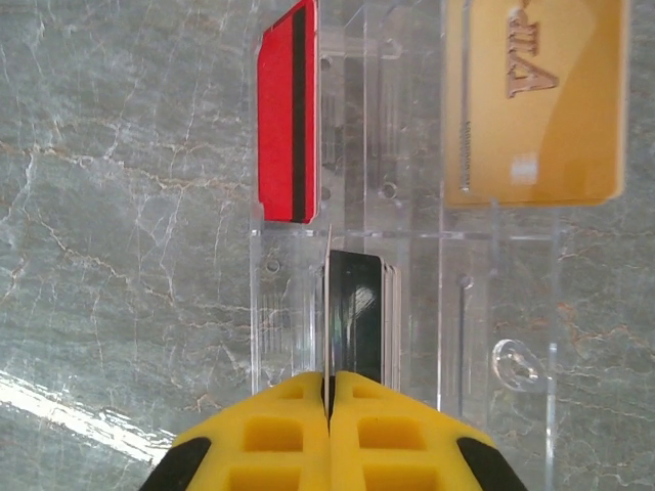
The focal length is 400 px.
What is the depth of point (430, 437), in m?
0.065
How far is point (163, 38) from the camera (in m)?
0.198
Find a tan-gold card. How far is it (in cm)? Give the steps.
Pixel: (535, 109)
Endpoints: (444, 103), (626, 103)
Span in pixels = 626 - 444 = 182 px
Physical span ≈ 5.9 cm
Distance = focal length * physical span / span in pixels = 400 * 5.9 / 182 = 13.0 cm
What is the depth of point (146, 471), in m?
0.207
